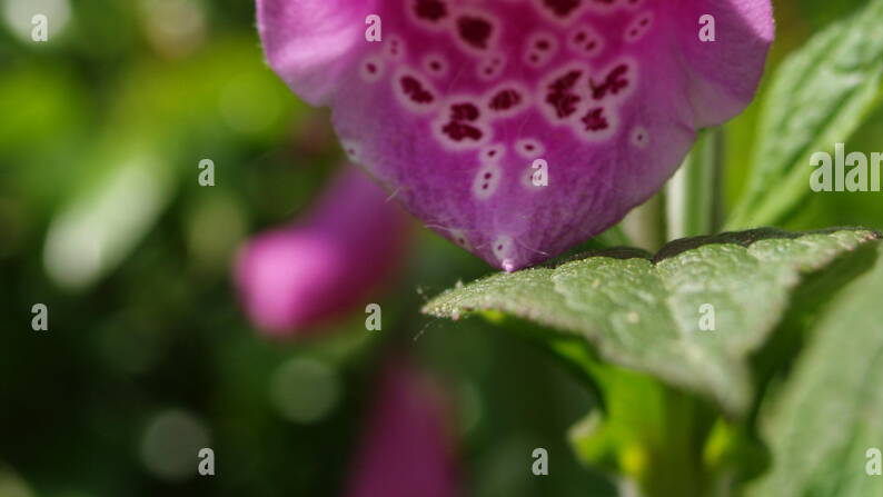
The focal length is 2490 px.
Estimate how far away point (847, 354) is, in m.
0.196
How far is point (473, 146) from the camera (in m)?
0.151
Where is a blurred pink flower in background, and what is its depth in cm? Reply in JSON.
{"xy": [404, 471], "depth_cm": 30.5}
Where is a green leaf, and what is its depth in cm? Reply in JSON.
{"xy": [677, 301], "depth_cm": 12.9}
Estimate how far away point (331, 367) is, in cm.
33.6
